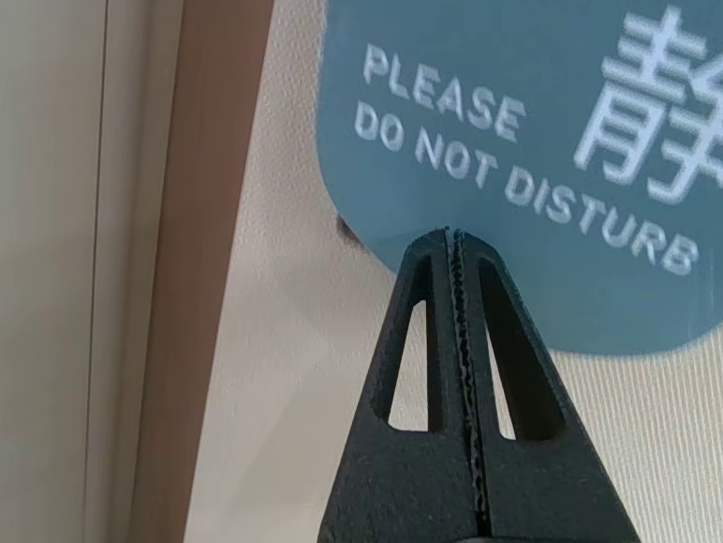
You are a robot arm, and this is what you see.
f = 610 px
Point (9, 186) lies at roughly 46 centimetres from the camera.
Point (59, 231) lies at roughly 51 centimetres from the camera.
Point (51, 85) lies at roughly 45 centimetres from the camera.
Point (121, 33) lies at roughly 46 centimetres from the camera.
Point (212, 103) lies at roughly 53 centimetres from the camera.
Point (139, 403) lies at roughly 70 centimetres from the camera.
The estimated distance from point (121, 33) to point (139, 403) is 41 centimetres.
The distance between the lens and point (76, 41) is 44 centimetres.
